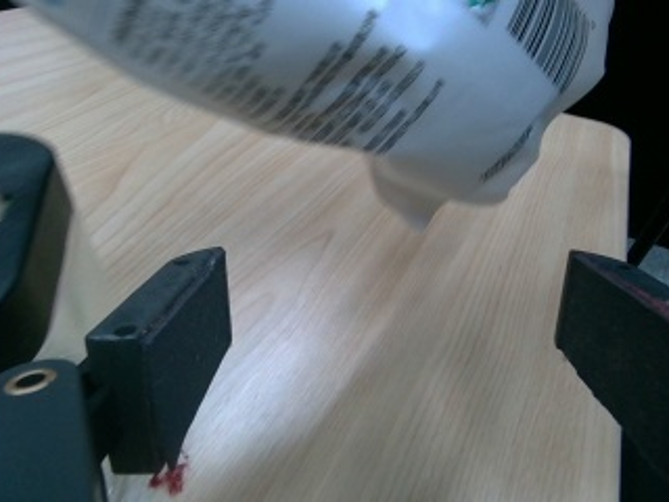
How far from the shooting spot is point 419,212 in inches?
5.85

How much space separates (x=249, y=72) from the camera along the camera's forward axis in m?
0.095

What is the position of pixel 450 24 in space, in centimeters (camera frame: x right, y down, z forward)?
(2.6, -5.0, 10.0)

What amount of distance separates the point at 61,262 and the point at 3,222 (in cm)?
1.3

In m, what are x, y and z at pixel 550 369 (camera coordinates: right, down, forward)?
(0.080, 0.043, 0.164)

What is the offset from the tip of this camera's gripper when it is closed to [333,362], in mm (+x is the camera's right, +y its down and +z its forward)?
(-14, 33, 50)

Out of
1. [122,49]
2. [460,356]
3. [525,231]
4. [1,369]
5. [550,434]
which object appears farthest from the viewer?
[525,231]

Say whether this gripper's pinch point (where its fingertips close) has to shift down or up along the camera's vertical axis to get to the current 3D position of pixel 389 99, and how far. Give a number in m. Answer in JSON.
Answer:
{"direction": "up", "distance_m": 0.042}

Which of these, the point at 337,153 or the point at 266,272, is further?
the point at 337,153

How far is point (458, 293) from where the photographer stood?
192mm

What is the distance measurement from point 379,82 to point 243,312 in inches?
4.32

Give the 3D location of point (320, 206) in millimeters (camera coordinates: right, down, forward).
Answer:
(-7, -23, 237)

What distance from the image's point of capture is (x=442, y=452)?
139 millimetres

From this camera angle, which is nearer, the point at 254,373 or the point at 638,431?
the point at 638,431

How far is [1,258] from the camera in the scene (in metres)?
0.079

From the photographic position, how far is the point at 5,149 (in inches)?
4.21

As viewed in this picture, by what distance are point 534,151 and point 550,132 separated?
0.699 feet

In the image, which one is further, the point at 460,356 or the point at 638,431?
the point at 460,356

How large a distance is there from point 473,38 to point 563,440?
124 mm

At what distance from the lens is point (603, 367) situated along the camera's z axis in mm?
80

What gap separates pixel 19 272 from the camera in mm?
77

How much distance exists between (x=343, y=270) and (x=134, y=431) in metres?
0.138

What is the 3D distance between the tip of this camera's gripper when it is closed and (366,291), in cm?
7.8

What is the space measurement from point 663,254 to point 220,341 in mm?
1216

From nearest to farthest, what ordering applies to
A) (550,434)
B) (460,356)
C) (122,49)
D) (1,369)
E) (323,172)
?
(1,369), (122,49), (550,434), (460,356), (323,172)

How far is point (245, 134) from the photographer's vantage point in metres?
0.295

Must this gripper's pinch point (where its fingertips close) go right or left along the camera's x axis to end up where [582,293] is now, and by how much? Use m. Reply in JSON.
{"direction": "right", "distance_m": 0.035}
